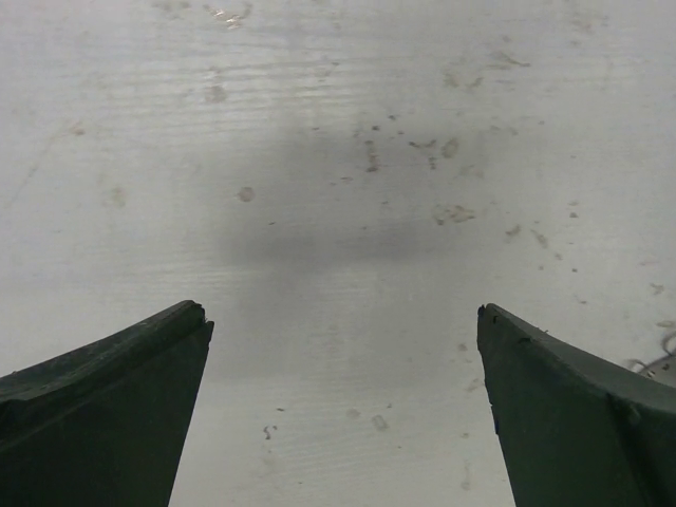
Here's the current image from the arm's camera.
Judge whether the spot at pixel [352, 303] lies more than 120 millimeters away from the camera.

yes

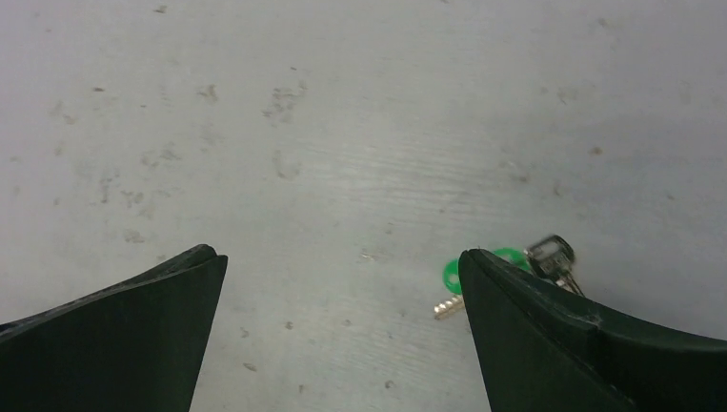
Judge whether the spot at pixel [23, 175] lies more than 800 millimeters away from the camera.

no

